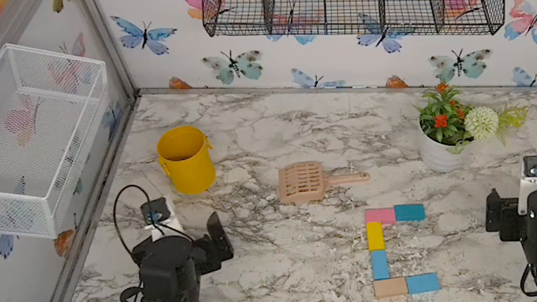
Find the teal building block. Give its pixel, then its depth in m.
(403, 212), 1.010 m
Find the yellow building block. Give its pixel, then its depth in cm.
(375, 238), 97.2 cm
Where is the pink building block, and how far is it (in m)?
(384, 216), 1.006 m
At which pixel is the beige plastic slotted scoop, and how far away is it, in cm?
(300, 182), 105.0 cm
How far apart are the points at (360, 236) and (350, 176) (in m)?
0.148
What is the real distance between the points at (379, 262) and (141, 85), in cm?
76.3
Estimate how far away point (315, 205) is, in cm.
103.1
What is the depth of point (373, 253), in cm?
95.8
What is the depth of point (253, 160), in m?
1.105
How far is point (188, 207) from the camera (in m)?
1.026
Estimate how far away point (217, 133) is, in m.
1.152
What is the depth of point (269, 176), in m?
1.076
